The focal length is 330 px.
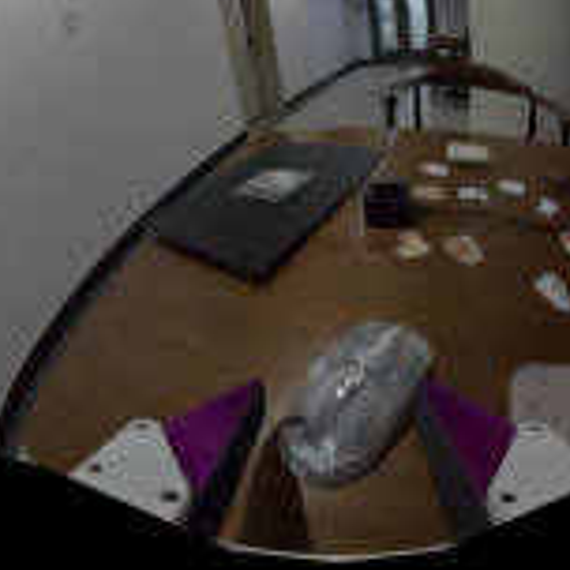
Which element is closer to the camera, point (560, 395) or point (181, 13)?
point (560, 395)

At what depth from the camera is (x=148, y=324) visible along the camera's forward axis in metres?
0.311

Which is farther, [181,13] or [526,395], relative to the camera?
[181,13]

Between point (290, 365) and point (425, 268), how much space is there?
0.152m

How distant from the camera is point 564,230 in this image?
26.9 cm

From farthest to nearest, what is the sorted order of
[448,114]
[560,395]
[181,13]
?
1. [448,114]
2. [181,13]
3. [560,395]

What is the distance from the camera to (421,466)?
0.165m

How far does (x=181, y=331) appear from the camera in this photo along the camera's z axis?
294 millimetres

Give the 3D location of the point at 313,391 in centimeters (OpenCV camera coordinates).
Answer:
(1.5, 6.4, 19.0)

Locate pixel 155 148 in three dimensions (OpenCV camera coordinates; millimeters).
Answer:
(-923, -908, 1992)

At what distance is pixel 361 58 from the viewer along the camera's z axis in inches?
209.89

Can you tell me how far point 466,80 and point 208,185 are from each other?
43.31 inches

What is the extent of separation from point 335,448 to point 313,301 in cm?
14.1

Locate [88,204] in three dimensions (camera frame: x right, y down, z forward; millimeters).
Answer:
(-1168, -434, 1607)

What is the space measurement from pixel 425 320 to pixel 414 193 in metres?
0.205

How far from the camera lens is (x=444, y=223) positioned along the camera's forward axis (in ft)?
1.063

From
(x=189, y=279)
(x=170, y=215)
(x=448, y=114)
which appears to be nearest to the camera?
(x=189, y=279)

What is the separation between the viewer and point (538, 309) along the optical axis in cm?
21.6

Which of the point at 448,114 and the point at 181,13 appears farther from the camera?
the point at 448,114

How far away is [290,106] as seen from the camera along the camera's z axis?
3677 millimetres

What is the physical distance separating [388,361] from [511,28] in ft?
5.154

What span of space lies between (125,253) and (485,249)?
2.112 metres

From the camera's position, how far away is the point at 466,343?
21.7cm
